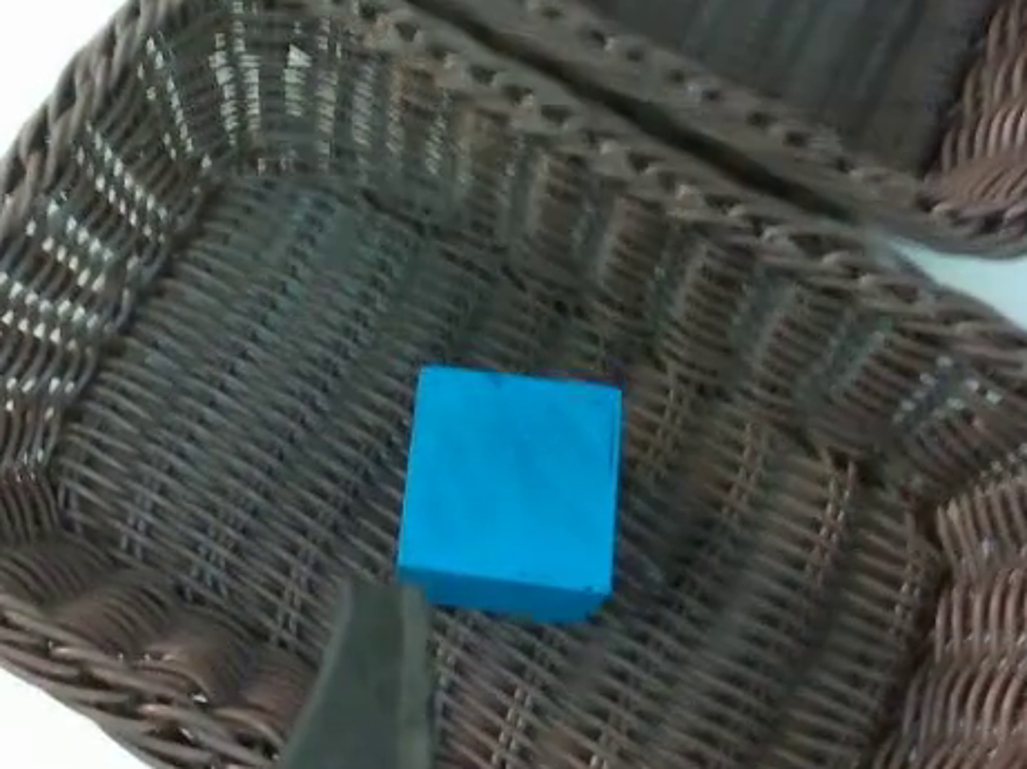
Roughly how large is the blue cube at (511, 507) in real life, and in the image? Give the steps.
Physical span ~ 6.1 cm
Opposite edges: (500, 612), (525, 377)
Apparent span = sqrt((525 - 500)**2 + (612 - 377)**2) = 236 px
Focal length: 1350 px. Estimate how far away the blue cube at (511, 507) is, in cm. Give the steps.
Distance from the camera = focal length * physical span / apparent span = 1350 * 6.1 / 236 = 34.9 cm
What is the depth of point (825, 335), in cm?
34.2
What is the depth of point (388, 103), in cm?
37.5
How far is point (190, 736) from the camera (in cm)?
30.4
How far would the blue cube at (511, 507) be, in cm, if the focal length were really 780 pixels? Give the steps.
Distance from the camera = focal length * physical span / apparent span = 780 * 6.1 / 236 = 20.2 cm
